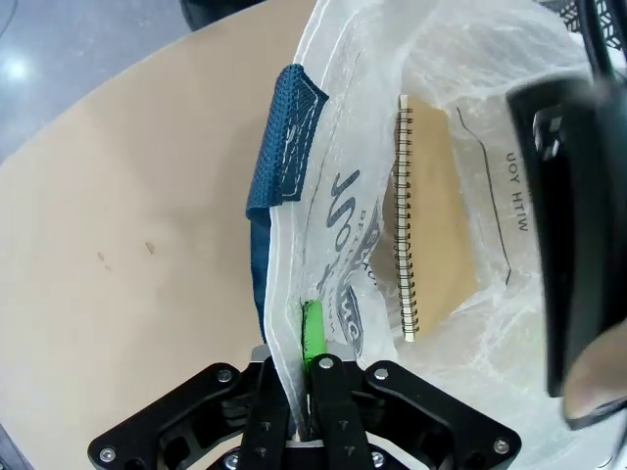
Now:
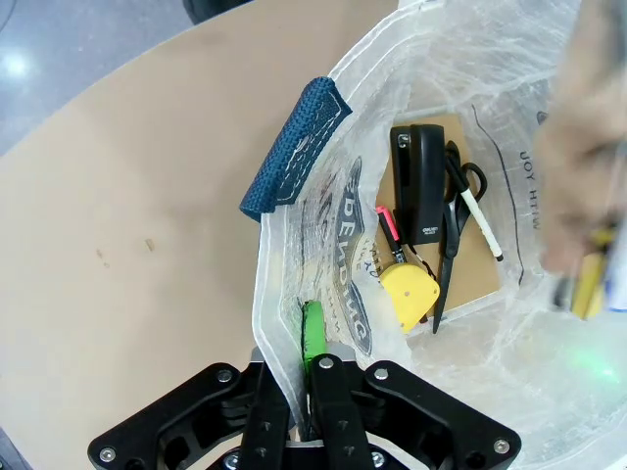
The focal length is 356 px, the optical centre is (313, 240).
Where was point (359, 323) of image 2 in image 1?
[352, 324]
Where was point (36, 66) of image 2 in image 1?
[38, 71]
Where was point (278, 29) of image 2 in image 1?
[275, 35]
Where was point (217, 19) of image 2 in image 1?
[215, 24]
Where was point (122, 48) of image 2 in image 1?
[123, 52]
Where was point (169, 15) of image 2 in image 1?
[170, 19]
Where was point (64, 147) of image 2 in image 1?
[65, 152]
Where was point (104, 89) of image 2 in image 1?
[104, 95]
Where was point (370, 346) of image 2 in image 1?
[361, 347]
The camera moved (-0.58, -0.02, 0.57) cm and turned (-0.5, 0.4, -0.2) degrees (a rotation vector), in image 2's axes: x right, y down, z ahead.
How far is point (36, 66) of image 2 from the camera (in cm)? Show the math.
Same point in image 1: (38, 71)
Lens distortion: too large to triangulate
Depth by eye ≈ 106.9 cm
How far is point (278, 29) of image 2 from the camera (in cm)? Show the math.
Same point in image 1: (275, 35)
Lens distortion: too large to triangulate
Depth by eye ≈ 33.3 cm
